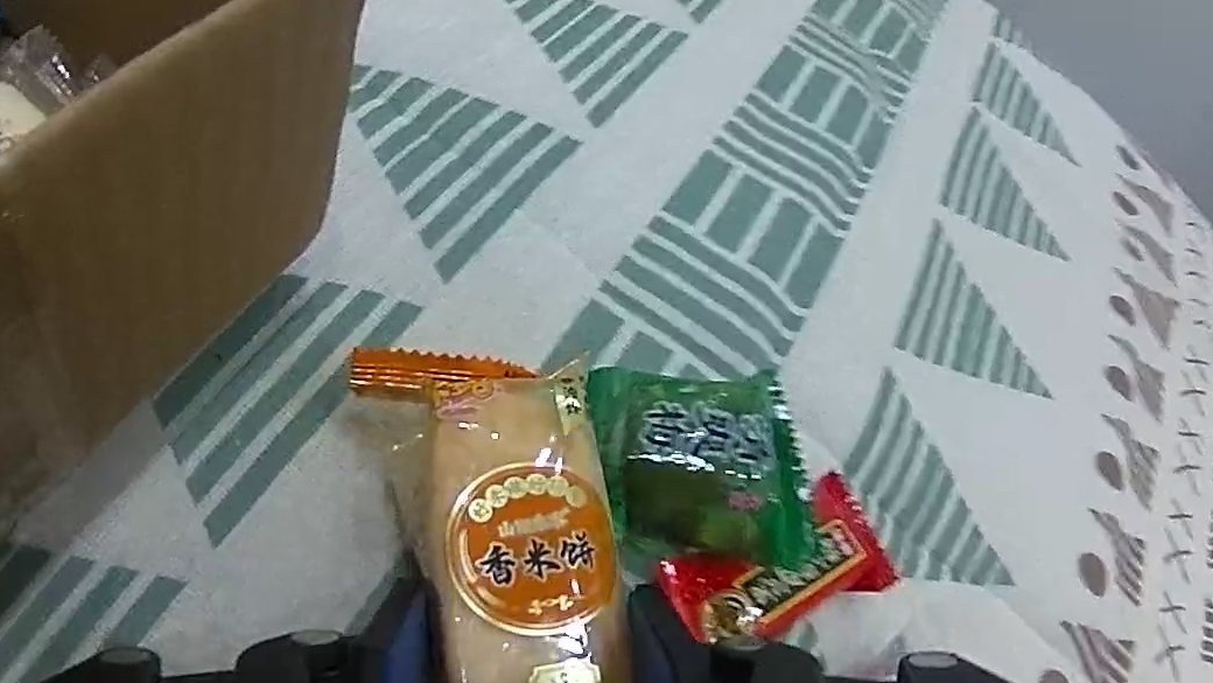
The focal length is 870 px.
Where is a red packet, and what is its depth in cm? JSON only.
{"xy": [717, 594], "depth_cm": 17.8}
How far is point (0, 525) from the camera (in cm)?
12.1
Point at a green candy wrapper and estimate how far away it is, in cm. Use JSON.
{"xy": [699, 462], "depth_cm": 17.2}
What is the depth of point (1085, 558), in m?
0.242
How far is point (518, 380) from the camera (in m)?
0.158
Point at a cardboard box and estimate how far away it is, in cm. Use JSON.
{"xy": [5, 330], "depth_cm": 9.0}
